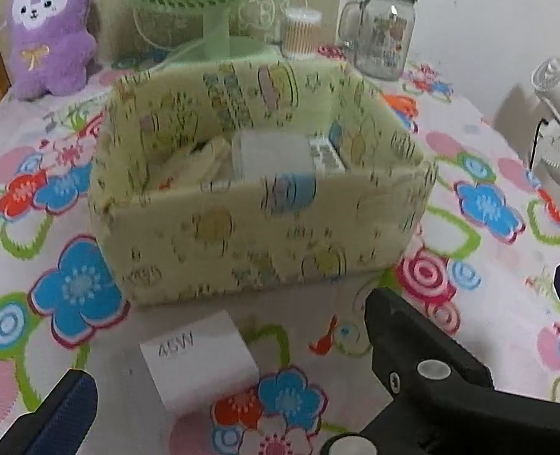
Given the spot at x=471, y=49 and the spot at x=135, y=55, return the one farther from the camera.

the spot at x=471, y=49

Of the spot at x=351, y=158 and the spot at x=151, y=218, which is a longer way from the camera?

the spot at x=351, y=158

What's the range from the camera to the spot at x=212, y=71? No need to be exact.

28 centimetres

